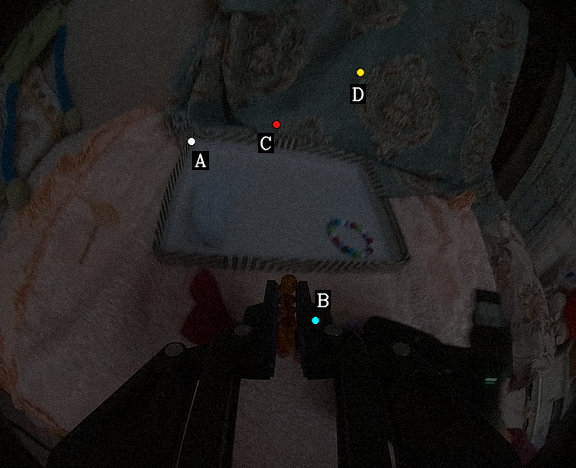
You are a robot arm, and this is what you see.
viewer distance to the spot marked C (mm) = 397
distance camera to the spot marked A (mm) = 312
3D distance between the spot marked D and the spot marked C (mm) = 206
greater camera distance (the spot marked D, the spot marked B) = spot marked D
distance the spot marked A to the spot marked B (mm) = 336
